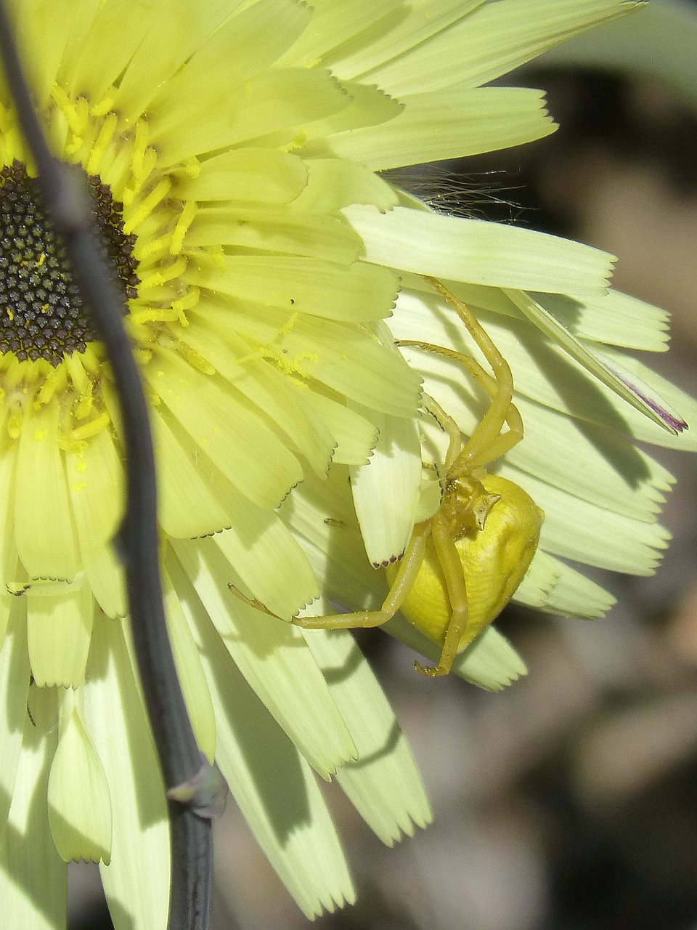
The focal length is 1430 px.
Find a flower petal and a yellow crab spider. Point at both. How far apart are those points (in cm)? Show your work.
Flower petal: at (271, 793), depth: about 6.1 cm
Yellow crab spider: at (464, 521), depth: about 6.0 cm
Difference in the image plane: about 1.4 cm
Depth difference = 6.1 - 6.0 = 0.1 cm
Distance = sqrt(difference in the image plane^2 + depth difference^2) = sqrt(1.4^2 + 0.1^2) = 1.4 cm
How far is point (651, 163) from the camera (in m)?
0.081
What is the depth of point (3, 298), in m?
0.057
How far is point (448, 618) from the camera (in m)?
0.059
